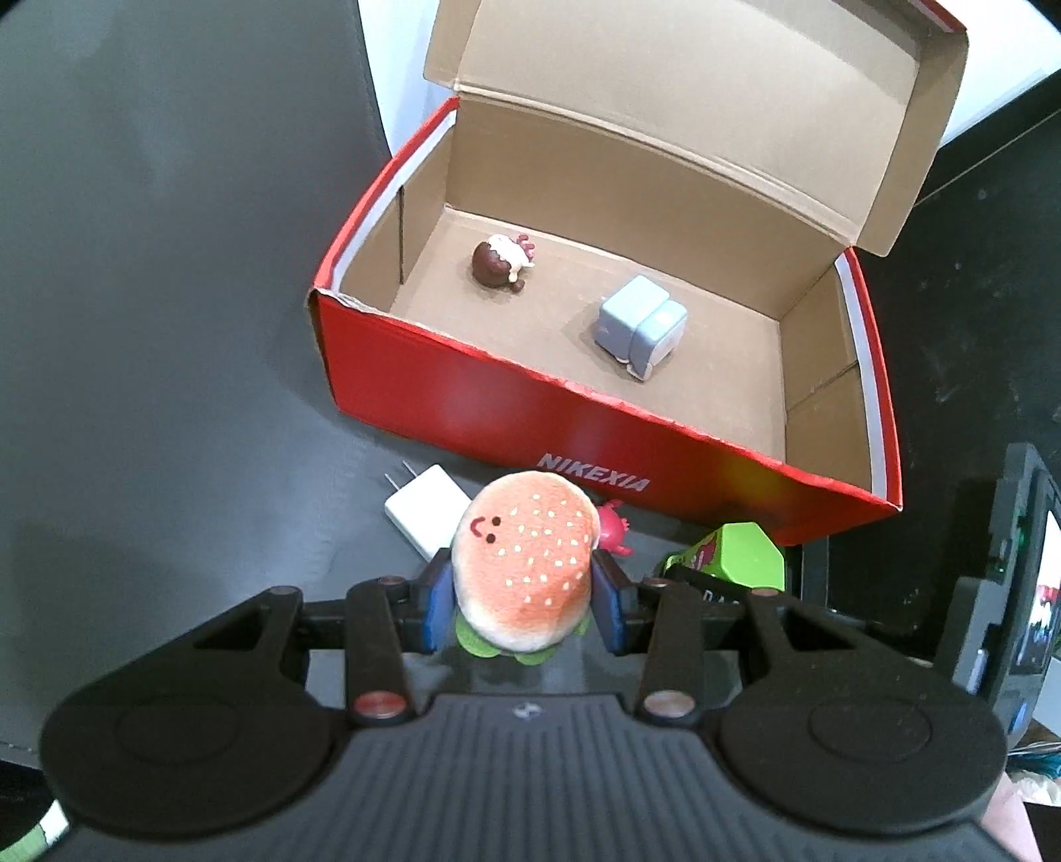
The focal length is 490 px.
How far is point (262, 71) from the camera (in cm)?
15.4
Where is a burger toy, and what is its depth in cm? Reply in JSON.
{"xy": [524, 573], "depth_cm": 13.4}
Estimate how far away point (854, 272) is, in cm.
28.6
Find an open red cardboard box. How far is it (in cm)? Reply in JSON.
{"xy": [597, 424], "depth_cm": 20.8}
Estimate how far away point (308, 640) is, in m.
0.089
